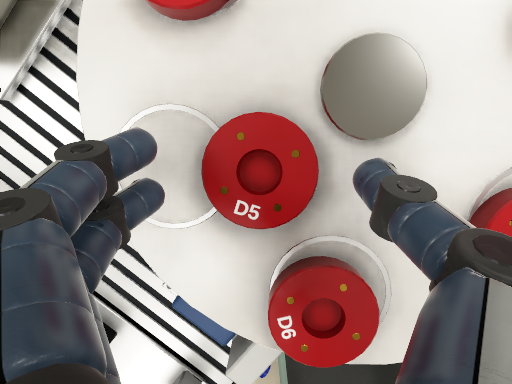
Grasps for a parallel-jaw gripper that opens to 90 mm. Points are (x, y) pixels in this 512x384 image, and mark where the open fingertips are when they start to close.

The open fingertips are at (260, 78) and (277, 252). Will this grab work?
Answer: Yes

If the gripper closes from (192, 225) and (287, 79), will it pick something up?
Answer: Yes

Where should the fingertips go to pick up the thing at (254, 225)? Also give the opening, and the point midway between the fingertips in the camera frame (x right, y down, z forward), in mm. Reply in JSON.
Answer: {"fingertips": [[192, 132], [327, 207]], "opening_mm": 78, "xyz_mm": [2, -11, 151]}

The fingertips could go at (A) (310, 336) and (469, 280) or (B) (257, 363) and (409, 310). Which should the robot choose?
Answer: B

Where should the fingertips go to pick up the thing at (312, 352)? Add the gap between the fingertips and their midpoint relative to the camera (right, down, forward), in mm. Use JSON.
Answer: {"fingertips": [[250, 324], [392, 287]], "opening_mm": 78, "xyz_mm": [34, 61, 160]}

